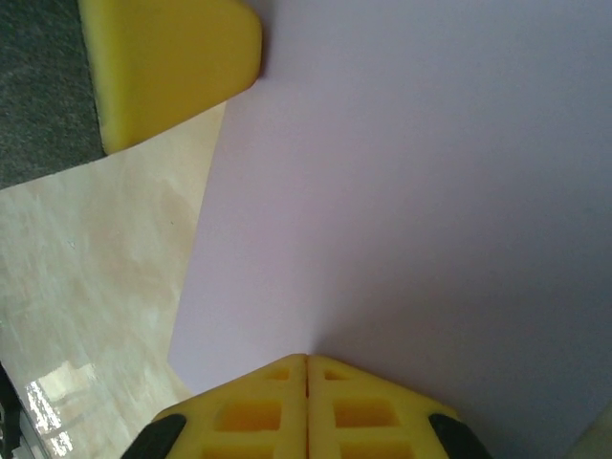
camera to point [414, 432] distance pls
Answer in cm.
Approx. 5.9 centimetres

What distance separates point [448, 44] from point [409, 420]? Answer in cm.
Approx. 6.4 centimetres

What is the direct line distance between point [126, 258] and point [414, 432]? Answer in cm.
Approx. 12.5 centimetres

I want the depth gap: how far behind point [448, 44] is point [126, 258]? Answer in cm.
Approx. 8.2 centimetres

